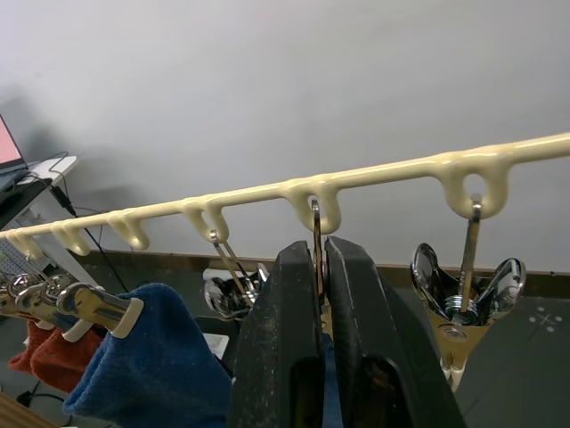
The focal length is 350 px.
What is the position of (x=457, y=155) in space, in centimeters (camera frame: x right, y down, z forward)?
(5.1, -1.7, 10.3)

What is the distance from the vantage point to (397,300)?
0.071 meters

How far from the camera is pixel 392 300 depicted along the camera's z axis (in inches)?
2.80

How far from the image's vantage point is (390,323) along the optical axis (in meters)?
0.065

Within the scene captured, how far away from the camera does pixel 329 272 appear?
9.5 cm

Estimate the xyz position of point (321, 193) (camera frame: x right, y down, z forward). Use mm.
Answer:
(12, -6, 115)

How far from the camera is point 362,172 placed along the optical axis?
0.115 meters

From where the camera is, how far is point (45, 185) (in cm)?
93.9

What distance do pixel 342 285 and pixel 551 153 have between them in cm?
6.8

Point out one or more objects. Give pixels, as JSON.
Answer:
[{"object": "clip", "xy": [317, 234]}]

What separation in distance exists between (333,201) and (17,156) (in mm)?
1216

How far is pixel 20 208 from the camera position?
0.891m

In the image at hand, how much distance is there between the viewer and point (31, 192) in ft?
3.053
